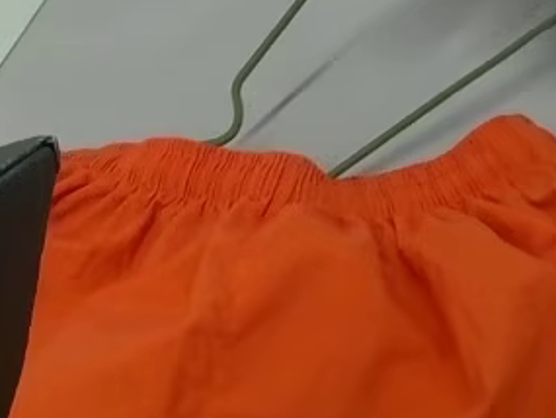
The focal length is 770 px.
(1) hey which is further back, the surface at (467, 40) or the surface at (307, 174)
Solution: the surface at (467, 40)
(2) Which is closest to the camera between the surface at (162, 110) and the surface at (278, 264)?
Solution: the surface at (278, 264)
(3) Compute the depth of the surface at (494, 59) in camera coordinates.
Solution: 390 millimetres
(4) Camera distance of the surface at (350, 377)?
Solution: 275 millimetres
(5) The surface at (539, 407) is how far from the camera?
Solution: 258 millimetres
